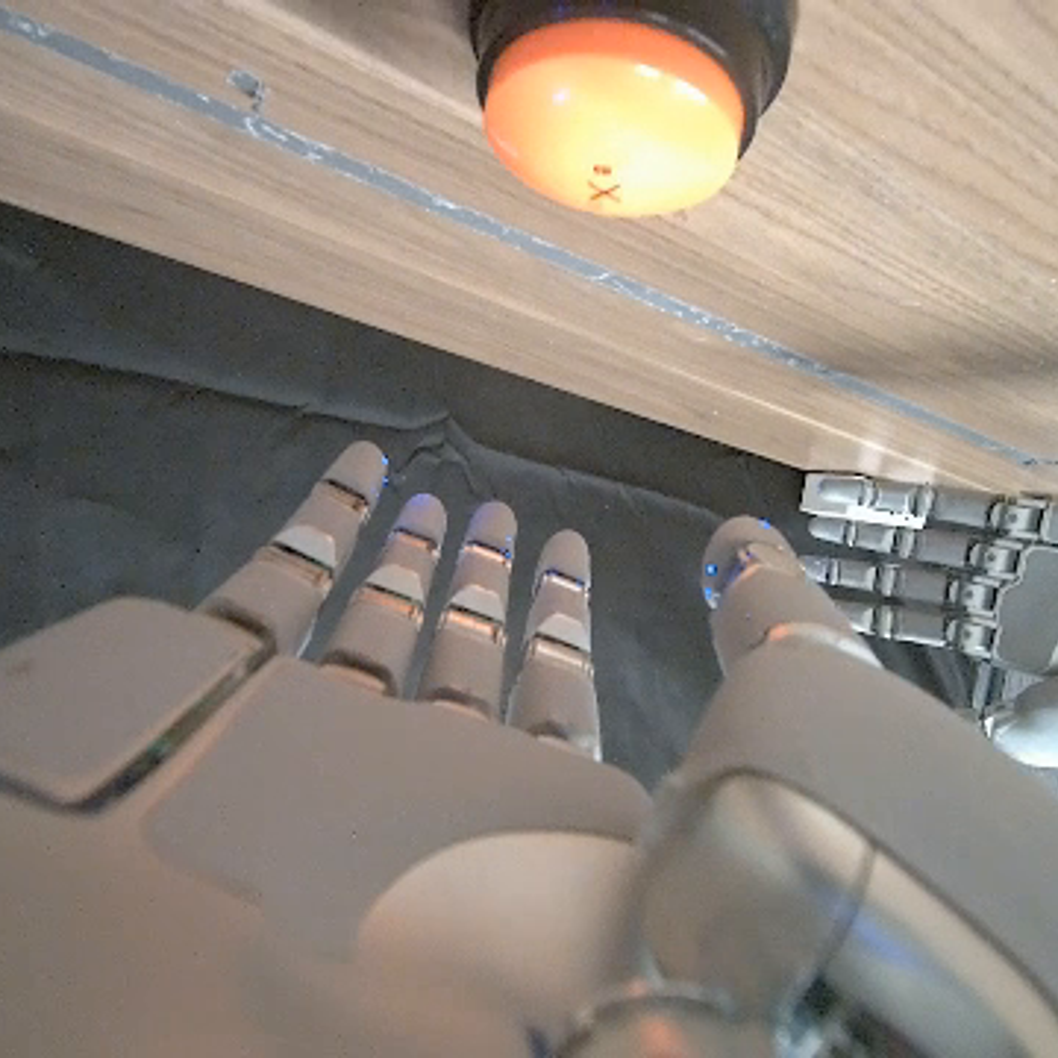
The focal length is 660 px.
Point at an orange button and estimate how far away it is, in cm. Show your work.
Pixel: (612, 101)
Edges: (486, 99), (739, 135)
Size in pixels = √((739 - 486)² + (135 - 99)²) = 256 px
Physical size ≈ 6.4 cm
Depth = focal length × physical size / size in pixels = 660 × 6.4 / 256 = 16.5 cm
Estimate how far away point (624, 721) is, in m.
0.70
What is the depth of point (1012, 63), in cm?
16.7
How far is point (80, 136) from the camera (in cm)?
32.5
